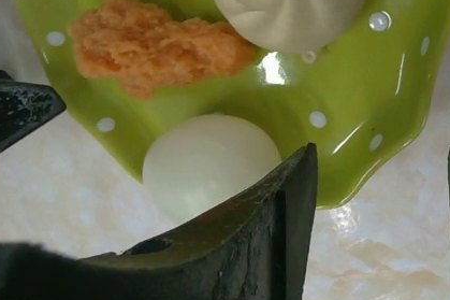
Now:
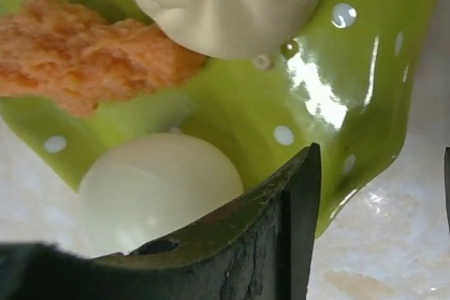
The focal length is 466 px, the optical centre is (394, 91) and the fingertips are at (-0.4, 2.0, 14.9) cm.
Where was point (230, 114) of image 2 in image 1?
[271, 101]
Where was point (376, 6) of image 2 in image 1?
[408, 16]
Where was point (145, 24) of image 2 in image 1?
[210, 22]
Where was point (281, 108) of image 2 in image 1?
[320, 96]
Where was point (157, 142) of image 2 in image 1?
[206, 122]
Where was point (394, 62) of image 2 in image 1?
[420, 61]
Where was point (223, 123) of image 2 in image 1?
[264, 108]
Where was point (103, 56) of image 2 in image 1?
[175, 47]
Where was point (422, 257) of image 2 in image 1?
[426, 224]
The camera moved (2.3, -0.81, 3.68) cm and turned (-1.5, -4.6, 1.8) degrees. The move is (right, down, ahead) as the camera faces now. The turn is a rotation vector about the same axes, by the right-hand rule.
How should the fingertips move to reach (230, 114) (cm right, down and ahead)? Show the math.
In image 1: (271, 101)
Lens distortion: small
With the camera's turn undone = (271, 101) rotated by (1.5, 4.6, -1.8) degrees = (310, 92)
Parallax in x = 310 − 230 = 80 px
Pixels from centre = 310 − 394 = -84 px
Depth = (focal length × move right − pixels from centre × move ahead) ÷ parallax = (466 × 2.3 − (-84) × 3.68) ÷ 80 = (1071.8 − (-309.12)) ÷ 80 = 1380.92 ÷ 80 = 17.3 cm
Right of the camera = (x − centre x) × depth ÷ focal length = (230 − 394) × 17.3 ÷ 466 = -6.1 cm
Down from the camera = (y − centre y) × depth ÷ focal length = (114 − 91) × 17.3 ÷ 466 = 0.9 cm
From the fingertips = (right, down, depth) − fingertips = (-6.1, 0.9, 17.3) − (-0.4, 2.0, 14.9) = (-5.7, -1.1, 2.4) cm
Would the fingertips close on that exact spot? no
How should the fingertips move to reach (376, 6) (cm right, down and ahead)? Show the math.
In image 1: (408, 16)
Lens distortion: small
With the camera's turn undone = (408, 16) rotated by (1.5, 4.6, -1.8) degrees = (443, 2)
Parallax in x = 443 − 376 = 67 px
Pixels from centre = 443 − 394 = 49 px
Depth = (focal length × move right − pixels from centre × move ahead) ÷ parallax = (466 × 2.3 − 49 × 3.68) ÷ 67 = (1071.8 − 180.32) ÷ 67 = 891.48 ÷ 67 = 13.3 cm
Right of the camera = (x − centre x) × depth ÷ focal length = (376 − 394) × 13.3 ÷ 466 = -0.5 cm
Down from the camera = (y − centre y) × depth ÷ focal length = (6 − 91) × 13.3 ÷ 466 = -2.4 cm
From the fingertips = (right, down, depth) − fingertips = (-0.5, -2.4, 13.3) − (-0.4, 2.0, 14.9) = (-0.1, -4.4, -1.6) cm
Would the fingertips close on that exact spot? no
